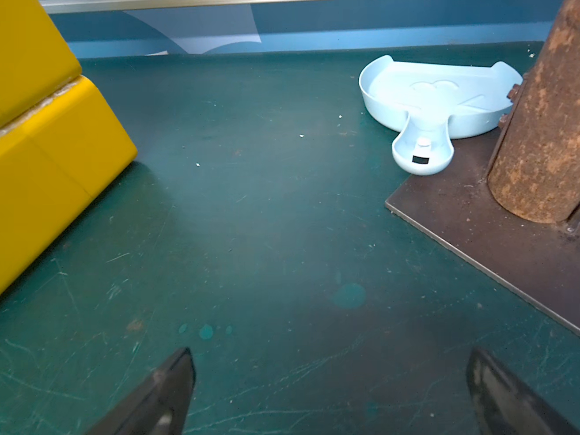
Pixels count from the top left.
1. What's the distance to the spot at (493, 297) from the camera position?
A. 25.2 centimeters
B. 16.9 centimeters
B
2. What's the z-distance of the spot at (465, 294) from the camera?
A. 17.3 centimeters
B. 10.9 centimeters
A
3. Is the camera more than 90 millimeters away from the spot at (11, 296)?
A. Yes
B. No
A
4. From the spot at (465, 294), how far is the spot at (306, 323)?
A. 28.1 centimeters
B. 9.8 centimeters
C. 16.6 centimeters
B
